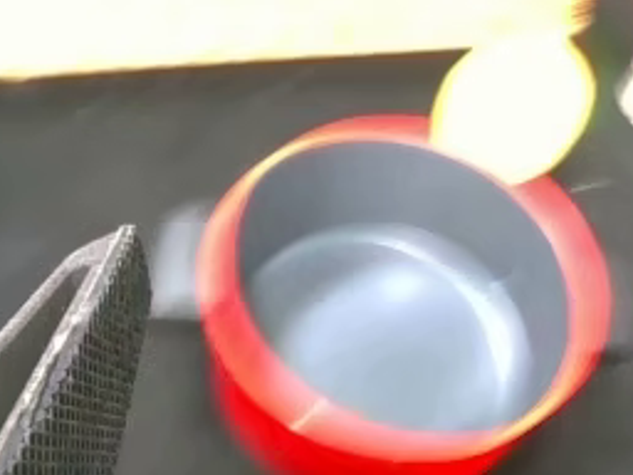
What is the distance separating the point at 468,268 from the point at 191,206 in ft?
0.44

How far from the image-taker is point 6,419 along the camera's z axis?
0.292 ft

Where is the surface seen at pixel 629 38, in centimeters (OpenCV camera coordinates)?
(20.3, -12.8, 50.6)

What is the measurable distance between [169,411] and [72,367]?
0.772 feet

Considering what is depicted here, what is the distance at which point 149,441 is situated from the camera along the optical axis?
1.037 feet

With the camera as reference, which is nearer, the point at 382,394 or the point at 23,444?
the point at 23,444

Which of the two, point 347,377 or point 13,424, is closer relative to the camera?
point 13,424

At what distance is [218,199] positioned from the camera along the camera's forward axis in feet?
1.27

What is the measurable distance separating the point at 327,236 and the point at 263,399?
0.12 metres

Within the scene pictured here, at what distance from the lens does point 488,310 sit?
14.40 inches

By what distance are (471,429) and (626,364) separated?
0.286 ft

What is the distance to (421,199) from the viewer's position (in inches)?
14.40

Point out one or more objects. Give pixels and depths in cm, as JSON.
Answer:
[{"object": "red pot", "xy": [399, 303], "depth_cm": 36.7}]

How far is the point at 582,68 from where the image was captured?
1.579 ft

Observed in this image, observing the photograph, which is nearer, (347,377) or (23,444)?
(23,444)

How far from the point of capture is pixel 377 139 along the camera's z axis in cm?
34.0

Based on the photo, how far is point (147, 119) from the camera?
41.2cm

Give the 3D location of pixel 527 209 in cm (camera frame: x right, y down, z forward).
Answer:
(8.9, -1.2, 32.9)
